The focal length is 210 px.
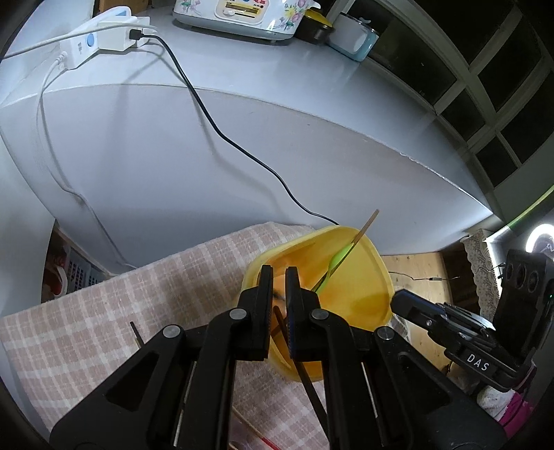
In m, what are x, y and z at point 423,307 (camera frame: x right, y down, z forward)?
(0.115, 0.070, 0.126)

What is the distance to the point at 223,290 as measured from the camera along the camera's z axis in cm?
25.9

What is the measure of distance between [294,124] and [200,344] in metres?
0.206

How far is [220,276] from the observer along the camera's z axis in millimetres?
266

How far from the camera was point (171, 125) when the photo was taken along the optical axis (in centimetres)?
18.6

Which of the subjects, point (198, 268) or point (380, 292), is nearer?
point (380, 292)

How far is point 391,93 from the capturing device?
47.1cm

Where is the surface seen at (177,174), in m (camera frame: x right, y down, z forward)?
(-0.129, -0.056, 0.253)

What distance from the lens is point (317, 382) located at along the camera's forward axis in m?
0.232

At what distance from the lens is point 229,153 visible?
23.6 centimetres

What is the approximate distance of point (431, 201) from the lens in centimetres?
38.9

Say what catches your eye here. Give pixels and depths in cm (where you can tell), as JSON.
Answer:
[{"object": "power strip", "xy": [82, 45]}, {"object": "green spoon", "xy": [337, 259], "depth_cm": 20.9}, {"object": "yellow tub", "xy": [349, 300], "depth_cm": 21.2}, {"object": "checked cloth", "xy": [104, 312]}, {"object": "pale wooden chopstick", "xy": [366, 225]}, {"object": "black cable", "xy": [215, 128]}]

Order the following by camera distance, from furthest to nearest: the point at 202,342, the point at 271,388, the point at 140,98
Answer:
the point at 271,388
the point at 140,98
the point at 202,342

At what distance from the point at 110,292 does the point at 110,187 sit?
15.5 centimetres

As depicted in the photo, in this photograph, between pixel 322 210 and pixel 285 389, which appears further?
pixel 322 210

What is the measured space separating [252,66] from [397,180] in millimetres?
276

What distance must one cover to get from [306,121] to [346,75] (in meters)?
0.276

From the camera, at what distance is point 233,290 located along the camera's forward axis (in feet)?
0.866
